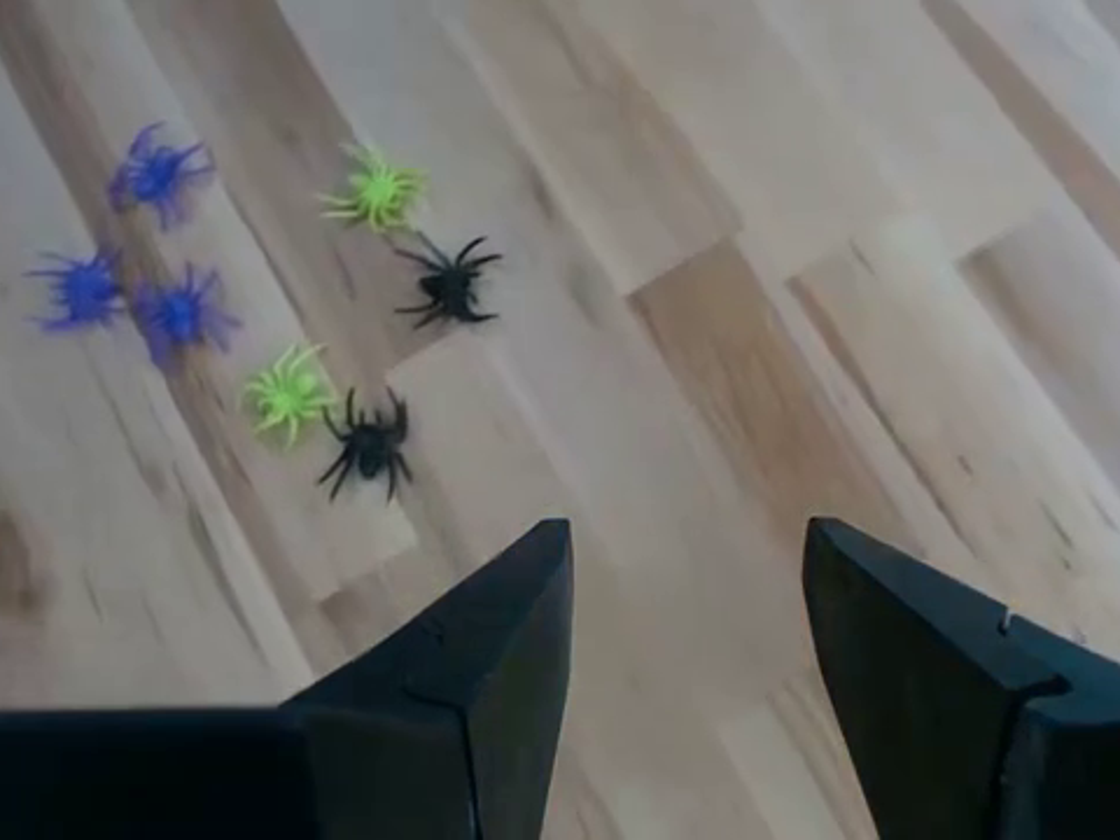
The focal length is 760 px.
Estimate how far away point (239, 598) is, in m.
0.218
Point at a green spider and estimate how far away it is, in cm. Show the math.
Position in the image: (388, 185)
Edges: (359, 221), (386, 161)
Size in the image = sqrt((386 - 359)^2 + (221 - 161)^2) = 66 px
Physical size ≈ 2.1 cm
Distance from the camera = focal length * physical size / size in the image = 760 * 2.1 / 66 = 24.2 cm
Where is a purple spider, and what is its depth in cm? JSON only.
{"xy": [155, 173], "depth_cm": 24.1}
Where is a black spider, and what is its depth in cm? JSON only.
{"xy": [372, 439], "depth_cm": 22.4}
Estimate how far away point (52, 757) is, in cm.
3.4
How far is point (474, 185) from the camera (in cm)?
23.8
